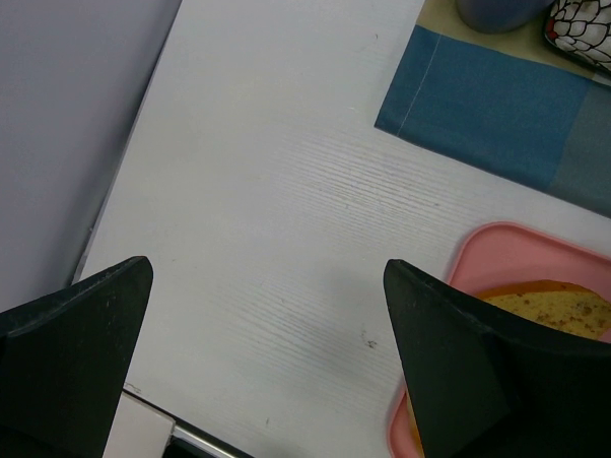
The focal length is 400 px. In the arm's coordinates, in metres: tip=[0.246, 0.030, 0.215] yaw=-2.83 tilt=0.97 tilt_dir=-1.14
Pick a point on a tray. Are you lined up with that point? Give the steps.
Tray: pixel (489, 250)
Spot straight below the gripper: (315, 258)
Error right in the picture ≈ 0.141 m
Error up in the picture ≈ 0.008 m
Picture right, in the arm's axes = (cos(yaw), sin(yaw)) = (cos(-2.83), sin(-2.83)) = (-0.952, -0.307)
Picture up, in the arm's axes = (-sin(yaw), cos(yaw)) = (0.307, -0.952)
Move = error right * picture right + error up * picture up = 0.141 * (-0.952, -0.307) + 0.008 * (0.307, -0.952) = (-0.132, -0.051) m
Goal = tip + move = (0.246, 0.030) + (-0.132, -0.051) = (0.114, -0.021) m
Distance to move = sqrt((-0.132)^2 + (-0.051)^2) = 0.142 m
Lined up (within 0.02 m)? 0.142 >= 0.02, so no
